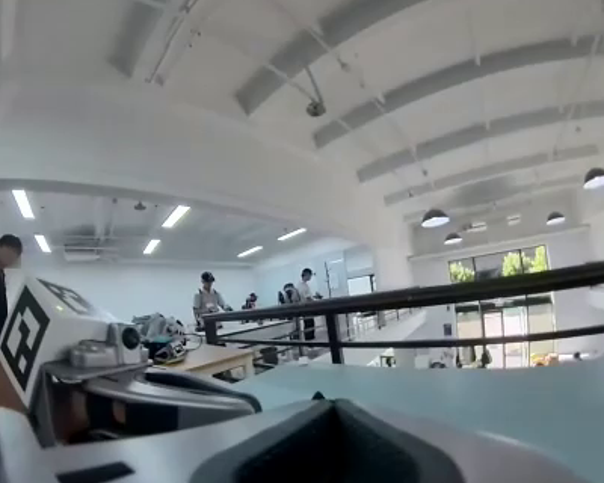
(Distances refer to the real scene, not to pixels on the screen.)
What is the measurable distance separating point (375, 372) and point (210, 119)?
128.27 inches

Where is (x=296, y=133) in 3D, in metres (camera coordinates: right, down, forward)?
(-0.120, -1.843, 3.857)

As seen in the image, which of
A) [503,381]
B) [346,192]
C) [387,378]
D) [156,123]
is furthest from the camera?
[346,192]

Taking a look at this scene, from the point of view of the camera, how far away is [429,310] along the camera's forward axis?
6.710 meters

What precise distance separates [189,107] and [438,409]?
3.415 metres

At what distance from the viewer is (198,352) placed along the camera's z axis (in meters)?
1.478

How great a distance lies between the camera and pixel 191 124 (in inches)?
102.30

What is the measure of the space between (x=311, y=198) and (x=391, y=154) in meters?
2.036

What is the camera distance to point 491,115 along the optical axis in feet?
10.189

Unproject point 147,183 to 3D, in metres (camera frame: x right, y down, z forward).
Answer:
(-1.495, -0.600, 2.076)

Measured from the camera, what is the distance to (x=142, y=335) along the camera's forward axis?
1.329 m

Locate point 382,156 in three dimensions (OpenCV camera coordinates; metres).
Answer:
(1.606, -1.806, 4.498)

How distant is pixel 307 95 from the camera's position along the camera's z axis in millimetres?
2265

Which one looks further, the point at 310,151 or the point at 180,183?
the point at 310,151

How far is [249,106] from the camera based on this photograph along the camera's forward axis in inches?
116.46

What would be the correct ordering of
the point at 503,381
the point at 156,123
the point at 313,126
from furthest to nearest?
the point at 313,126 → the point at 156,123 → the point at 503,381

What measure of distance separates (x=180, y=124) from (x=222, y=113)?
58.7 cm

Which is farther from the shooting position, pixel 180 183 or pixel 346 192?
pixel 346 192

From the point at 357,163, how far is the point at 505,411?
4.985 meters

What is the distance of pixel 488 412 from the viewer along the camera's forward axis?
0.292 metres

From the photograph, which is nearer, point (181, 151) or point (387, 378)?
point (387, 378)

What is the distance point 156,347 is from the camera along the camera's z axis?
1.220m

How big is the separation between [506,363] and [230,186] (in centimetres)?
875.7
